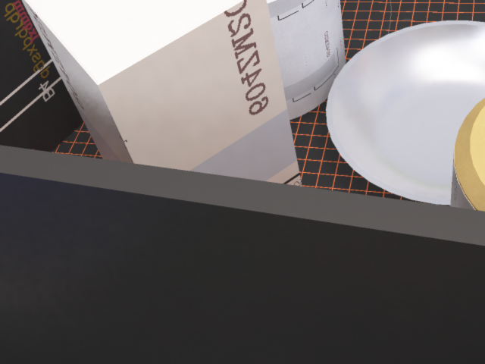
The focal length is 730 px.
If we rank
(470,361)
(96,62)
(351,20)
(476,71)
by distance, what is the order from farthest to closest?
(351,20) > (476,71) > (96,62) > (470,361)

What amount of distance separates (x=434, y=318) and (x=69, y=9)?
0.566 ft

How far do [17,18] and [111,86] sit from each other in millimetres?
140

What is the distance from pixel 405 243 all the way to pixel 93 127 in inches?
7.90

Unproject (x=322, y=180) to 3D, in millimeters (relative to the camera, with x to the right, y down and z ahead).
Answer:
(39, -1, 358)

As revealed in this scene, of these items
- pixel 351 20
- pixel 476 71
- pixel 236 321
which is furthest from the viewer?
pixel 351 20

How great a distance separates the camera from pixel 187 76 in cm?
25.2

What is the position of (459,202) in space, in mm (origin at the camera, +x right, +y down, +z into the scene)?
(61, 6, 205)

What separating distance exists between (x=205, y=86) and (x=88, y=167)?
0.363ft

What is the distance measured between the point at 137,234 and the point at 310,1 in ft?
0.660

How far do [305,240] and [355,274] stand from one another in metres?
0.014

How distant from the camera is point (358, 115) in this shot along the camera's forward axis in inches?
14.36

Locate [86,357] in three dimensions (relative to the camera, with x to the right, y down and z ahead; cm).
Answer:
(-5.2, 5.9, 24.5)

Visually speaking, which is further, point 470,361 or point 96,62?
point 96,62

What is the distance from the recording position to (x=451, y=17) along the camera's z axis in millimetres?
413

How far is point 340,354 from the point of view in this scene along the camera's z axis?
181 millimetres

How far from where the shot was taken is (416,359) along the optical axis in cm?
17.0

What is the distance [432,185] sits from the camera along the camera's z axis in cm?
33.8

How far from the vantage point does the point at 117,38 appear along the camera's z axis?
0.244 meters

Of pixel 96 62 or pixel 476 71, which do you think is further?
pixel 476 71

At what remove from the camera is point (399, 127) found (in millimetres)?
365

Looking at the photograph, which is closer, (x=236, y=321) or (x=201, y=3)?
(x=236, y=321)

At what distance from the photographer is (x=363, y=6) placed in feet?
1.420
